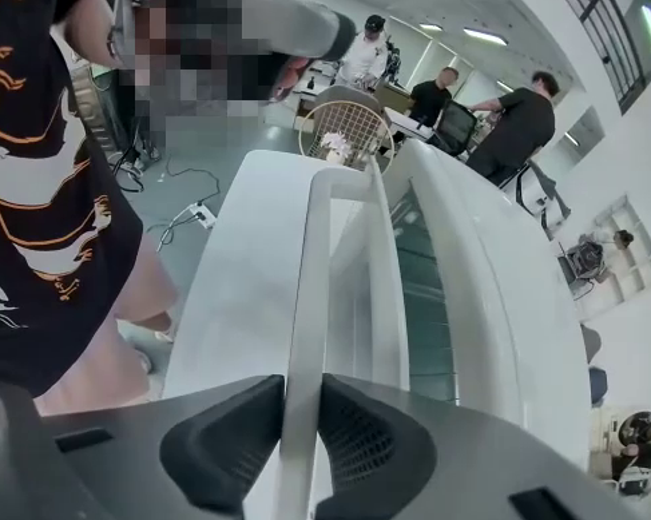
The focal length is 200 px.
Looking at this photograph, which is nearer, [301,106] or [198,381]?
[198,381]

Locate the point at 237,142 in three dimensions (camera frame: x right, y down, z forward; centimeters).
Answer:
(-89.8, -126.1, 183.9)

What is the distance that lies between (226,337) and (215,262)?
13.7 cm

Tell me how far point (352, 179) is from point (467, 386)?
163 mm

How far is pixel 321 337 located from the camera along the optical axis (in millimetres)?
101

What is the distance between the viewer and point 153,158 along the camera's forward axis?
1.395 meters

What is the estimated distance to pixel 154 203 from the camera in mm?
1177

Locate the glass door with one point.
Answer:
(421, 296)

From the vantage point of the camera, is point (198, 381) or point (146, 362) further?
point (146, 362)

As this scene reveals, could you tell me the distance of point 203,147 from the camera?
165.3 centimetres

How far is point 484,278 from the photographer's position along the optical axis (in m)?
0.090

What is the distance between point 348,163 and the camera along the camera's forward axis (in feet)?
3.632

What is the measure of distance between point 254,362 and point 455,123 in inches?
104.40

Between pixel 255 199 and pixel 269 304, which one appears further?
pixel 255 199

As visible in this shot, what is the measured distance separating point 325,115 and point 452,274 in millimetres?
1343

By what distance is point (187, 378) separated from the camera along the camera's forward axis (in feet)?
0.727

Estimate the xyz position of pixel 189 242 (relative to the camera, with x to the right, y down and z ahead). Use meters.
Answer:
(-0.862, -0.123, 1.104)

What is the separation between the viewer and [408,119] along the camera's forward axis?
223.7 centimetres

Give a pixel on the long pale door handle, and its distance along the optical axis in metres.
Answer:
(313,269), 0.116 metres
